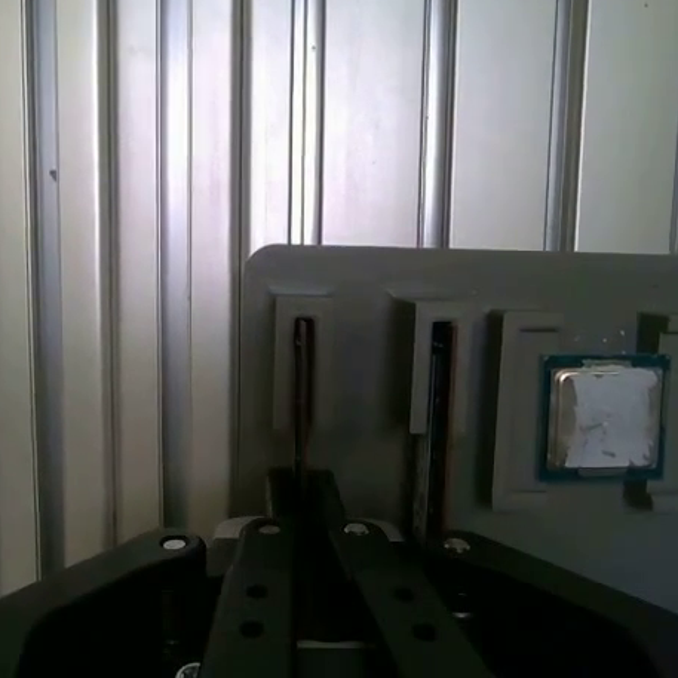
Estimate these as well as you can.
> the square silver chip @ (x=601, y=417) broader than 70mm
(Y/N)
N
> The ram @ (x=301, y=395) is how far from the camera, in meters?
0.157m
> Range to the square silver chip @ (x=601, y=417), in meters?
0.164m
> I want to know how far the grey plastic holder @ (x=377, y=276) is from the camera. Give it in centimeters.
17.0cm
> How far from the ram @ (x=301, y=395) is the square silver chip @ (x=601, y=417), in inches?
3.4in
